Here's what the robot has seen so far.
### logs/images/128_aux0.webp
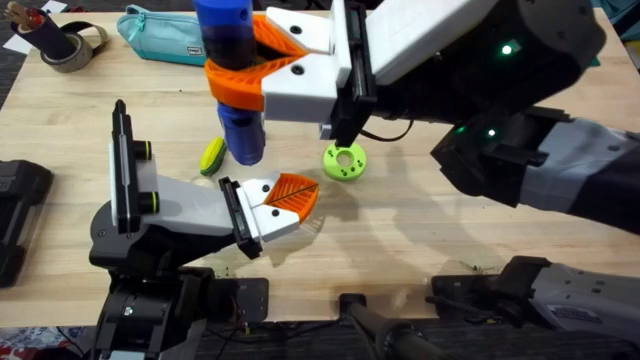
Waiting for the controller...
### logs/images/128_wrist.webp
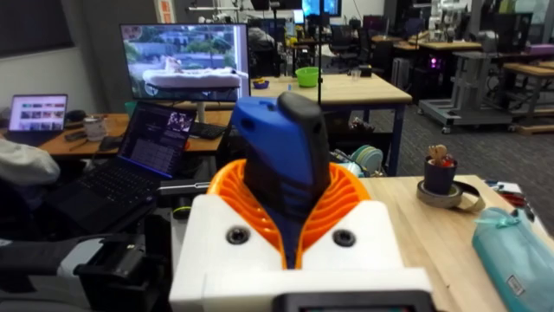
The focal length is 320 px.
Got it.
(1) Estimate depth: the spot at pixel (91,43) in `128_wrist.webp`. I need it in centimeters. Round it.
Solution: 260 cm
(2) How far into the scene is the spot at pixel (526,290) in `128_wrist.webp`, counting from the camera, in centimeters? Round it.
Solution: 49 cm
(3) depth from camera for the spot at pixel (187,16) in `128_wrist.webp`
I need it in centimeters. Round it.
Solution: 393 cm
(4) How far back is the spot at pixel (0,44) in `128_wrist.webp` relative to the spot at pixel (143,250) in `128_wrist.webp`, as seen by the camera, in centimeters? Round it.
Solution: 157 cm
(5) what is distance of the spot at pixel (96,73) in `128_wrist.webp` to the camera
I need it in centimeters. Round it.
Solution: 285 cm
